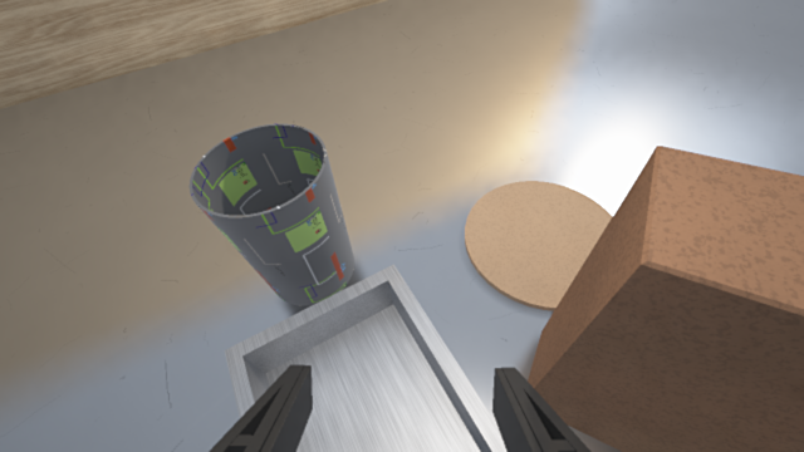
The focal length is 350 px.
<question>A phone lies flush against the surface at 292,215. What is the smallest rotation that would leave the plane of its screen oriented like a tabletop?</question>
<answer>88°</answer>
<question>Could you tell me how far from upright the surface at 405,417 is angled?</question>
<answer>90°</answer>
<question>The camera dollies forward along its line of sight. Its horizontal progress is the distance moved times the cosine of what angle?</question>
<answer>52°</answer>
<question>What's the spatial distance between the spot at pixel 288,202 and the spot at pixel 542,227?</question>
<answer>158 mm</answer>
